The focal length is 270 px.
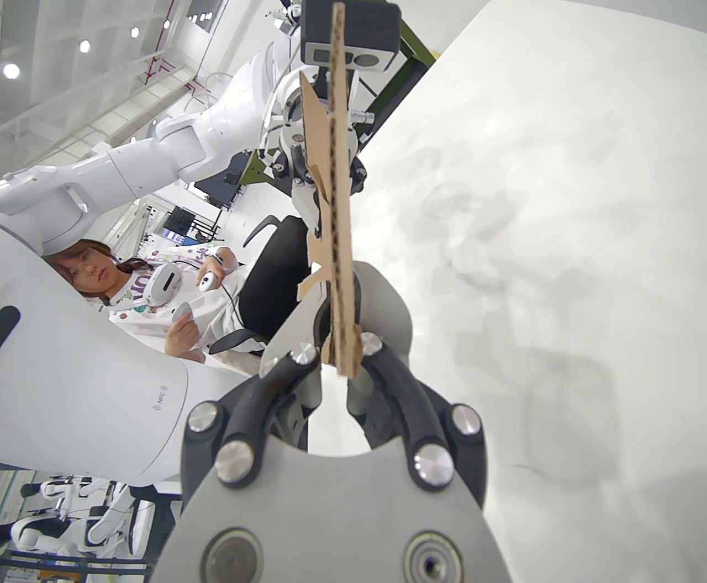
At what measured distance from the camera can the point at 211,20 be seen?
16.711 ft

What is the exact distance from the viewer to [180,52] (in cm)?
543.7

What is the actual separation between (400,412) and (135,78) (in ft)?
26.100

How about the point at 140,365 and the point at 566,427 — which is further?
the point at 140,365

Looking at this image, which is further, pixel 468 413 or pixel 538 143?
pixel 538 143

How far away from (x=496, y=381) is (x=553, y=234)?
13.9cm

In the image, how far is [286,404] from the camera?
7.5 cm

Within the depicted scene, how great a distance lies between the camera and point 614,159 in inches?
7.93

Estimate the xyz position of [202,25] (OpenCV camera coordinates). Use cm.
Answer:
(-305.4, -531.6, 512.9)

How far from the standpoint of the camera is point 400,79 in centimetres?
96.4

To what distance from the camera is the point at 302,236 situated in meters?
0.753

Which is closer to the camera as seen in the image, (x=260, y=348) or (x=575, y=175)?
(x=575, y=175)

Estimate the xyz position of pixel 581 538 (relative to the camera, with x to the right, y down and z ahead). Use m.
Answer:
(0.147, 0.164, 0.138)

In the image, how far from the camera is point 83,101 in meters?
4.311

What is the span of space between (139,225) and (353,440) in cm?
539.2

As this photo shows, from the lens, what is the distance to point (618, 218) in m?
0.187

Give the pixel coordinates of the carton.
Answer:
(337, 242)

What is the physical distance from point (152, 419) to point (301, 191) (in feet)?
1.368
